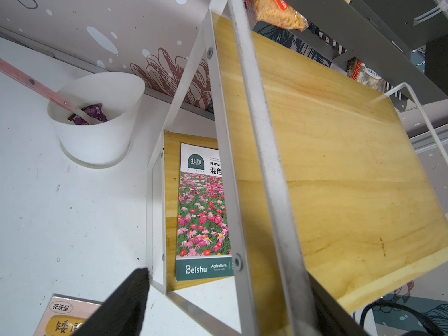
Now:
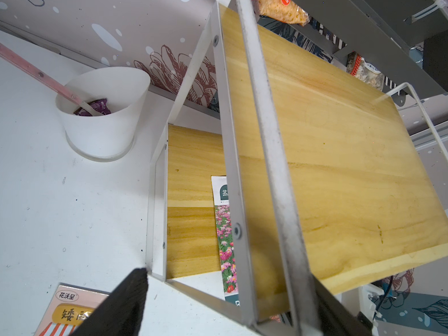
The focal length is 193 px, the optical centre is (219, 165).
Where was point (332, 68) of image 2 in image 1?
[330, 72]
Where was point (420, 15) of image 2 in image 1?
[423, 18]
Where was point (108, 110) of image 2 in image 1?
[104, 116]
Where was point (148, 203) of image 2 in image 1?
[145, 210]
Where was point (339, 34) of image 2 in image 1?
[339, 40]
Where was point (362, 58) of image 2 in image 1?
[363, 63]
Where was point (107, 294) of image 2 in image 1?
[101, 304]
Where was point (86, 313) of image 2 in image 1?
[80, 324]
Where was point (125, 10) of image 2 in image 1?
[120, 13]
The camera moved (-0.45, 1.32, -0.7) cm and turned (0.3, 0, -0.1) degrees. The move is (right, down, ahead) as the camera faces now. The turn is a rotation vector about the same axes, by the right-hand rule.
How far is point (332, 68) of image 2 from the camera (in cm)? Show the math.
In image 1: (330, 72)
Lens distortion: small, but non-square pixels can throw off triangulation
Depth ≈ 22.6 cm
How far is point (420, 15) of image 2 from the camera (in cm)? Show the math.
In image 1: (423, 18)
Lens distortion: small, but non-square pixels can throw off triangulation
Depth ≈ 31.9 cm
